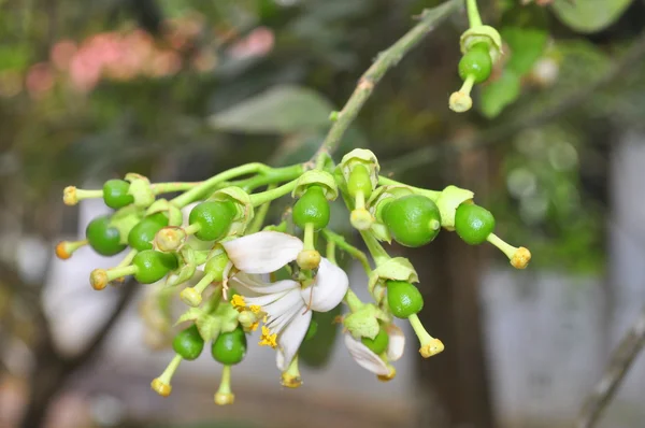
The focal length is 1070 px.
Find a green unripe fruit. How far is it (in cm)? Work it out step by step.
Pixel: (412, 219)
Opposite edges: (382, 212), (440, 227)
Apparent span = √((440 − 382)² + (227 − 212)²) = 60 px
Actual span ≈ 1.4 cm
Distance from the camera = focal length × actual span ÷ apparent span = 1070 × 1.4 ÷ 60 = 25.0 cm
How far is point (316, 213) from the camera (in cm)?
24.1
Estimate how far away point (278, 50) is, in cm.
50.7
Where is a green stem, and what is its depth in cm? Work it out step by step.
Pixel: (216, 181)
Opposite edges: (172, 202), (263, 163)
Apparent span = √((263 − 172)² + (202 − 163)²) = 99 px
Actual span ≈ 2.5 cm
Distance from the camera = focal length × actual span ÷ apparent span = 1070 × 2.5 ÷ 99 = 27.0 cm
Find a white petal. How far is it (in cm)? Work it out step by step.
Pixel: (262, 251)
Opposite edges: (228, 255), (303, 245)
Apparent span = √((303 − 228)² + (255 − 245)²) = 76 px
Actual span ≈ 1.7 cm
Distance from the camera = focal length × actual span ÷ apparent span = 1070 × 1.7 ÷ 76 = 23.9 cm
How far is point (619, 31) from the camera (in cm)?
47.5
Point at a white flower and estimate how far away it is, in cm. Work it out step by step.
Pixel: (283, 293)
Opposite edges: (249, 234), (305, 333)
Apparent span = √((305 − 249)² + (333 − 234)²) = 114 px
Actual span ≈ 2.8 cm
Distance from the camera = focal length × actual span ÷ apparent span = 1070 × 2.8 ÷ 114 = 26.3 cm
